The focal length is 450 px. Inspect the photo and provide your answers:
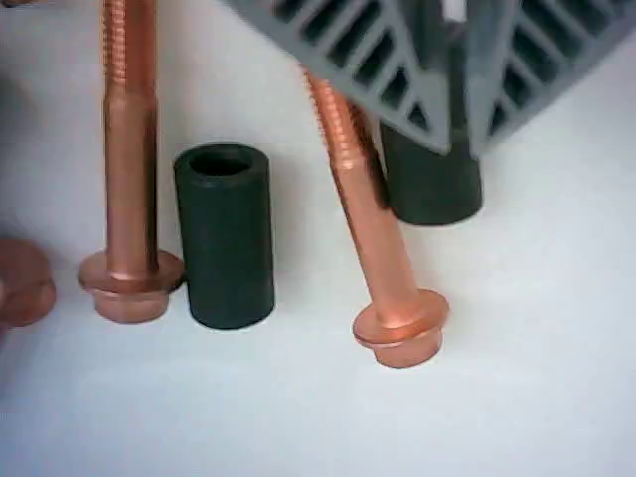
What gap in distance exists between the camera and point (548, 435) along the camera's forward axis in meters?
0.157

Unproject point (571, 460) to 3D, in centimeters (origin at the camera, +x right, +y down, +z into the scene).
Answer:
(9.1, 7.8, 15.5)

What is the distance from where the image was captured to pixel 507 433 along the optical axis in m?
0.156

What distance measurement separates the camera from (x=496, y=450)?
15.3cm

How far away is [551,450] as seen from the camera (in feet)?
0.510

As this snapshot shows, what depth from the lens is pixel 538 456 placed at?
15.4 cm

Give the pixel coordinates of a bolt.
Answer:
[370,224]

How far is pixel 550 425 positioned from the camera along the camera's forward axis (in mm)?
158

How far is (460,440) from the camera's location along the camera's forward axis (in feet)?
0.502

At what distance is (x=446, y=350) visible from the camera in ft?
0.531

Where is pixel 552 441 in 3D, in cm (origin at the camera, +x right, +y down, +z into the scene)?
(8.5, 7.2, 15.6)
